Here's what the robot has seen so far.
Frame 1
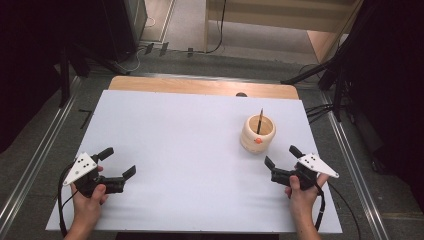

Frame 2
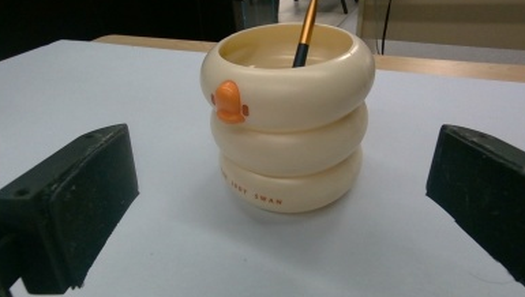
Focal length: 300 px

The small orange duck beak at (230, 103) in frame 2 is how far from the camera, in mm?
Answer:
~146 mm.
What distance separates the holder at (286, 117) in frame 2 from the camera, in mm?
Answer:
~146 mm.
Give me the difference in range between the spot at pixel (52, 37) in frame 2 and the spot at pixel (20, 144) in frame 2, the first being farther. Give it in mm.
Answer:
~927 mm.
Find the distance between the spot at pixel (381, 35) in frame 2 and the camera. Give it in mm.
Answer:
~1406 mm.
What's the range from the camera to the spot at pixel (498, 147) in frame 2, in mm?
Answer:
~72 mm.
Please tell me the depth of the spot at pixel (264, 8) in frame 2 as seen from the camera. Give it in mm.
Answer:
~1911 mm.
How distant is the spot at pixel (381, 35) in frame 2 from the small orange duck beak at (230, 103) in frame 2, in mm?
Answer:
~1483 mm.
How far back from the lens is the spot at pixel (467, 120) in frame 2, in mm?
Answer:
~260 mm.
